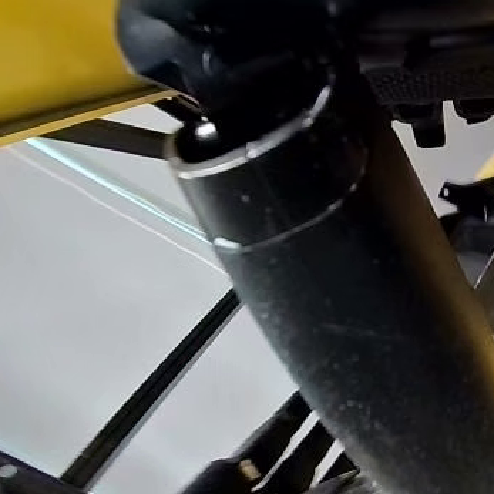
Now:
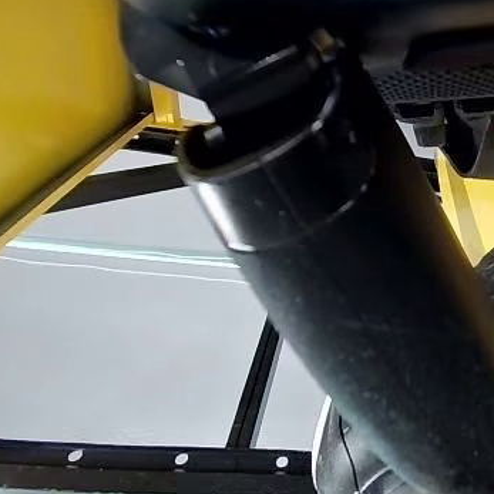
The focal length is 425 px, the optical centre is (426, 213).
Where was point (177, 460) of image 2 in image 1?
[4, 471]
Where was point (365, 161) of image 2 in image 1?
on the gripper
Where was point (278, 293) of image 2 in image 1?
on the gripper
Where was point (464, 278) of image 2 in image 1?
on the gripper
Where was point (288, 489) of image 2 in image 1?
out of view
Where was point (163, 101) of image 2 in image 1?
hidden
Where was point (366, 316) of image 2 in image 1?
on the gripper
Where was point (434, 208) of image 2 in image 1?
on the gripper
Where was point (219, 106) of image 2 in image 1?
on the gripper
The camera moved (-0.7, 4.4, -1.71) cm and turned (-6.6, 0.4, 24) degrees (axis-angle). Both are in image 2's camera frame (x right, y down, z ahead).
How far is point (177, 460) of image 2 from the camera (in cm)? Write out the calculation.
Match in image 1: (4, 471)
Lens distortion: too large to triangulate
Depth ≈ 25.9 cm
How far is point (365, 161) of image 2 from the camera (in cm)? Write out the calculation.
Match in image 1: it moves with the camera, so can't triangulate
Depth ≈ 5.3 cm
